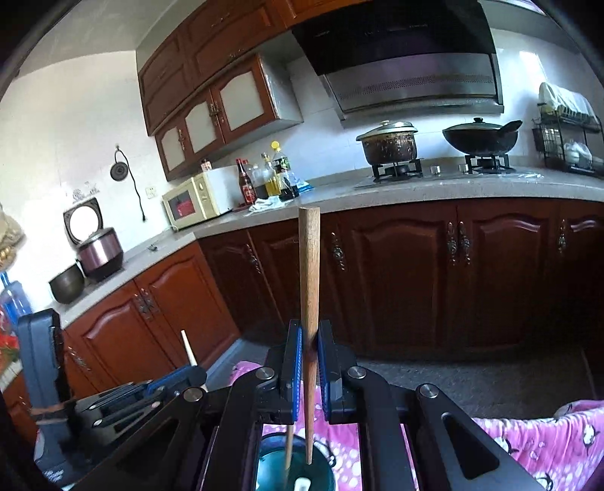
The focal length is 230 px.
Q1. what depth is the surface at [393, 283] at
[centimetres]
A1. 77.7

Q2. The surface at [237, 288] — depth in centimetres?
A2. 117.9

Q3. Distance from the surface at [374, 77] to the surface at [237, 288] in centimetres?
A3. 125.5

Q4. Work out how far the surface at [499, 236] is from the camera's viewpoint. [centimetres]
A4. 52.1

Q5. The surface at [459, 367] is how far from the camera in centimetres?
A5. 80.0

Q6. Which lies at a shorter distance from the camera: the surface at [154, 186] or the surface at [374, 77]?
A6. surface at [374, 77]

